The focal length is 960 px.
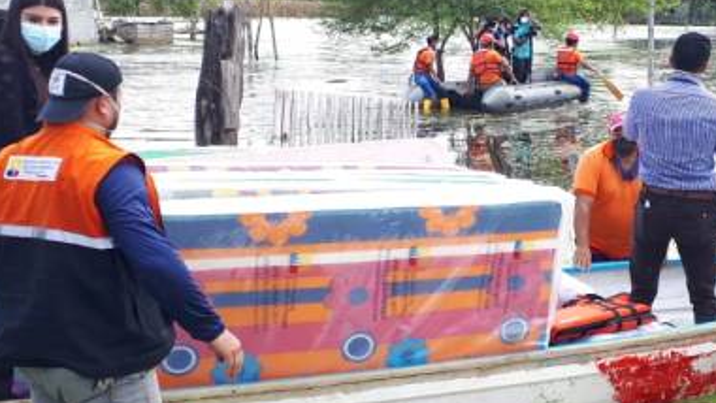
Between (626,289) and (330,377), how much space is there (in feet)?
8.35

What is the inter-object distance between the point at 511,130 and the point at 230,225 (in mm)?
14700

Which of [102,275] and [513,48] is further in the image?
[513,48]

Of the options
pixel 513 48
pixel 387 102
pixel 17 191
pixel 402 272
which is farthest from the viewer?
pixel 513 48

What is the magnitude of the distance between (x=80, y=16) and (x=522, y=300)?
128 feet

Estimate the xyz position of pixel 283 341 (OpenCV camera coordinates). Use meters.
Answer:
(-0.31, 0.61, 4.22)

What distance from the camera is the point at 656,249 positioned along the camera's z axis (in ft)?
16.2

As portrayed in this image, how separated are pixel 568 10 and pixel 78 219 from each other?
2782 cm

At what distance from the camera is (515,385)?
14.6ft

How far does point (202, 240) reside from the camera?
4.00m

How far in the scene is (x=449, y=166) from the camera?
532 cm

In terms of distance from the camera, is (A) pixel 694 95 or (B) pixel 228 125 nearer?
(A) pixel 694 95

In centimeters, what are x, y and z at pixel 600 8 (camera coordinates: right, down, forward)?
(785, -630, 3038)

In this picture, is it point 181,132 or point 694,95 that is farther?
point 181,132

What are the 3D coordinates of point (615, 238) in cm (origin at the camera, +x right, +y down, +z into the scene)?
(163, 23, 591)

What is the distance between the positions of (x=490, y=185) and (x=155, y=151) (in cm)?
186

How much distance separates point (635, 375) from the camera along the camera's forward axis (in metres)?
4.69

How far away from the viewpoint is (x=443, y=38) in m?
29.8

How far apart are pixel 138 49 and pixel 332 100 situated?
3191cm

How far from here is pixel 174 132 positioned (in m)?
18.1

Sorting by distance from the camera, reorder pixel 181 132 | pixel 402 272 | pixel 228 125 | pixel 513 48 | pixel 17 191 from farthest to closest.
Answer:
pixel 513 48
pixel 181 132
pixel 228 125
pixel 402 272
pixel 17 191

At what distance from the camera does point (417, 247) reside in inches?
167

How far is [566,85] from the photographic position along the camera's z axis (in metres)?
21.6
